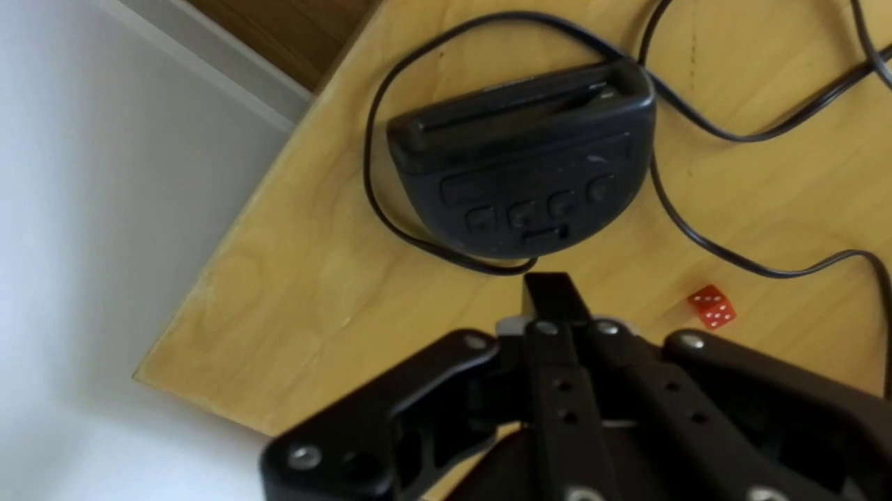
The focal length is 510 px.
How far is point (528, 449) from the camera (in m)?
0.086
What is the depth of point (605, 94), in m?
0.187
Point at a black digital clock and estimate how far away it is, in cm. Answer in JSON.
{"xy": [523, 156], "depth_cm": 18.1}
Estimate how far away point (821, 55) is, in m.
0.213
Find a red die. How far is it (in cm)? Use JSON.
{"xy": [713, 307], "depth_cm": 25.8}
